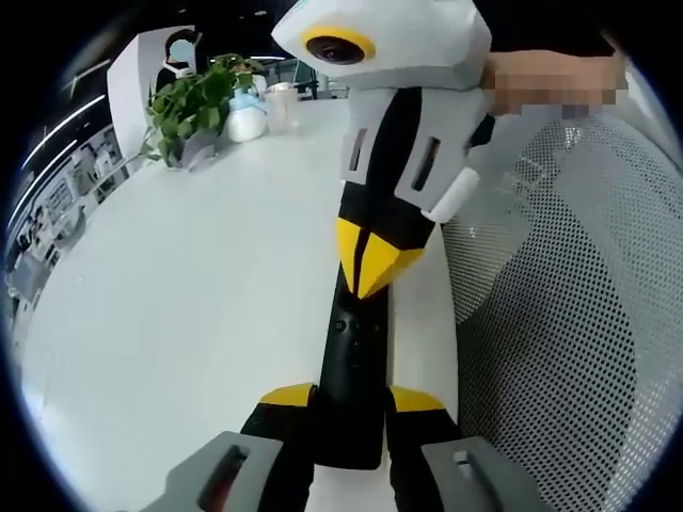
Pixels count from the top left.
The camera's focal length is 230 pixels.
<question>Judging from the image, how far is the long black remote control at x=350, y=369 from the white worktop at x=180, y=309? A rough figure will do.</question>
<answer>roughly 15 cm</answer>
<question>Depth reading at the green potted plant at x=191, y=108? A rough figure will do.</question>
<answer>roughly 34 cm</answer>
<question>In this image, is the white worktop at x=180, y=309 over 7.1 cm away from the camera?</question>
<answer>yes</answer>
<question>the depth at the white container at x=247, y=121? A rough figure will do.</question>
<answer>roughly 45 cm</answer>
